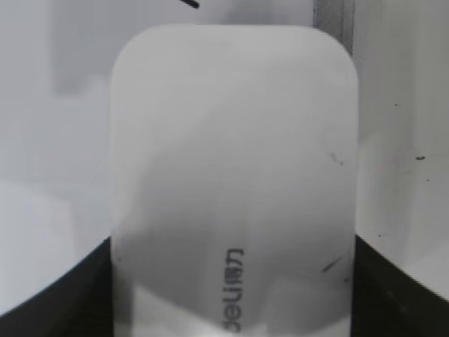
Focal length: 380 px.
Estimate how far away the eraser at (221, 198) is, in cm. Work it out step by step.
Real size ~ 6.0 cm
Edges: (112, 198), (354, 198)
Size in the image = 354 - 112 = 242 px
Depth = focal length * real size / size in the image = 380 * 6.0 / 242 = 9.4 cm
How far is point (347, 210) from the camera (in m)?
0.094
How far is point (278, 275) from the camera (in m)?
0.095
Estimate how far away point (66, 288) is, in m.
0.083
